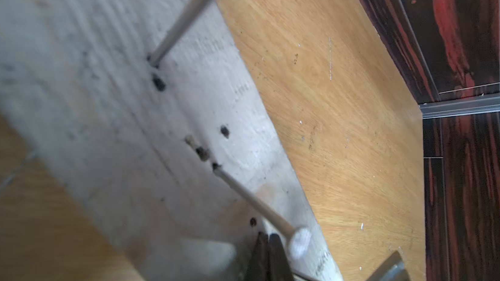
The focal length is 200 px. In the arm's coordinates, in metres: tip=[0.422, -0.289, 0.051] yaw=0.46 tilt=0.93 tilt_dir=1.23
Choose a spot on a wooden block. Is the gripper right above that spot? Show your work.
Wooden block: at (60, 42)
Spot straight below the gripper: (217, 222)
Error right in the image ≈ -0.074 m
Error up in the image ≈ 0.068 m
Image right, in the arm's axes = (cos(yaw), sin(yaw)) = (cos(0.46), sin(0.46)) = (0.896, 0.444)
Image up, in the arm's axes = (-sin(yaw), cos(yaw)) = (-0.444, 0.896)
Move = error right × image right + error up × image up = -0.074 × (0.896, 0.444) + 0.068 × (-0.444, 0.896) = (-0.096, 0.028) m
Target = tip + move = (0.422, -0.289) + (-0.096, 0.028) = (0.326, -0.261) m
Length of the move = √((-0.096)² + 0.028²) = 0.100 m
Lined up (within 0.02 m)? 0.100 ≥ 0.02, so no
